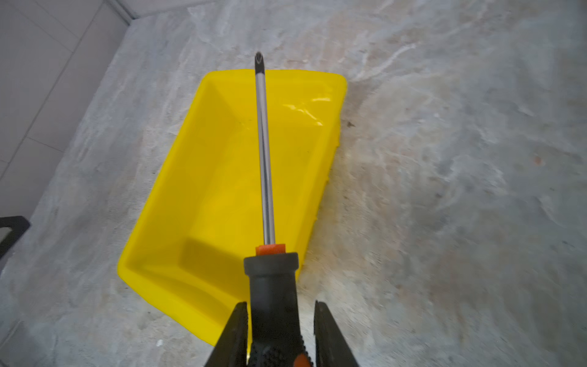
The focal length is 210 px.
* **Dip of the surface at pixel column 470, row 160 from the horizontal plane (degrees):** 0°
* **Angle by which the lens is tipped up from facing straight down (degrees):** 25°
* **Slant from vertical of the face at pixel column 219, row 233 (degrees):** 88°
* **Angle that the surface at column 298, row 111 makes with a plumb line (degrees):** 8°
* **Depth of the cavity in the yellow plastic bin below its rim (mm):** 67mm
